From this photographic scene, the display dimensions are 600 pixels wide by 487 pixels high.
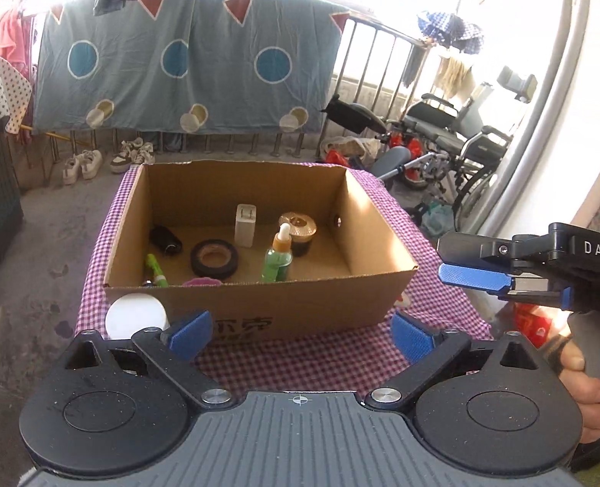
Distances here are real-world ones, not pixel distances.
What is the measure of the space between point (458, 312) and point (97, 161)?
164.0cm

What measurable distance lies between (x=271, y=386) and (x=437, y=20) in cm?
164.3

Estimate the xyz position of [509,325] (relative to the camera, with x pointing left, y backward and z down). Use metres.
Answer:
(-0.941, -1.005, 0.365)

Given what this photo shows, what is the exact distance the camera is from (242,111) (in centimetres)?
144.5

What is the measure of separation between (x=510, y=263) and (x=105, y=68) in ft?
5.44

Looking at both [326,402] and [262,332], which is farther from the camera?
[262,332]

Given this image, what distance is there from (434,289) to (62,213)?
1.40 m

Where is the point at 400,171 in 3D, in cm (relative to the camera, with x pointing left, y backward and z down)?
(-40.7, -109.0, -29.1)

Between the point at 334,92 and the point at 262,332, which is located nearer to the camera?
the point at 262,332

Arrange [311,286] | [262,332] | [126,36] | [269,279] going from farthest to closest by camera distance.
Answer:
[126,36], [269,279], [262,332], [311,286]

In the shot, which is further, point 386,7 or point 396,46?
point 396,46

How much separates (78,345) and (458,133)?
1877mm

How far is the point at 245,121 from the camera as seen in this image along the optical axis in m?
1.49

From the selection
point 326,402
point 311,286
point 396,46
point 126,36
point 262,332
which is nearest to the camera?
point 326,402

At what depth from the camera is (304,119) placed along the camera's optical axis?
1.58m

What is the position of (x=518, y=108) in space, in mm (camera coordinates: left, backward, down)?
(-1151, -1065, -718)

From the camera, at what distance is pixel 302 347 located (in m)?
0.31

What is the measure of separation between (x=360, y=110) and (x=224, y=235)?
1016 millimetres

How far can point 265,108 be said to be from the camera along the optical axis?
1.47 metres

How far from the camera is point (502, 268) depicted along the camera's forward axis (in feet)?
0.46

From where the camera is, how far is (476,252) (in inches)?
5.61

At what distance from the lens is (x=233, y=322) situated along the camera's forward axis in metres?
0.26

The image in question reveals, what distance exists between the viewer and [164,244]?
0.36 metres
